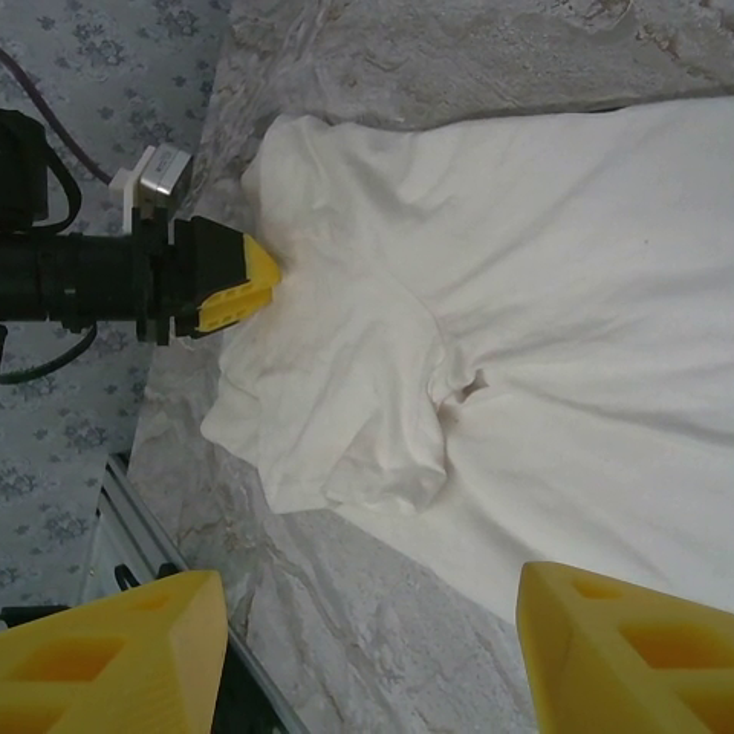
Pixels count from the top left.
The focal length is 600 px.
<question>Say how far the tool tip is from the sleeve at 363,428. Answer in centimeters.</question>
<answer>Approximately 26.5 cm.</answer>
